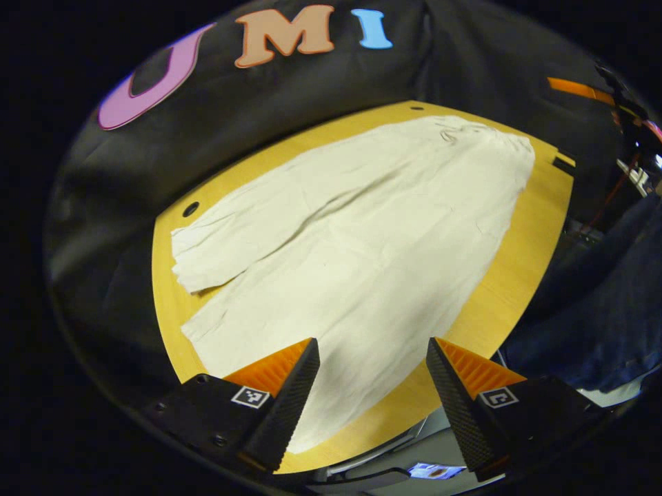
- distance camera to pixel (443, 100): 63.1 centimetres.
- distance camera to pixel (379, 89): 56.0 centimetres.
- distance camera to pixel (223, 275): 27.6 centimetres.
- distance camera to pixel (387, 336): 18.6 centimetres.
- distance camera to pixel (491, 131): 39.5 centimetres.
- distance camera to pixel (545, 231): 20.0 centimetres.
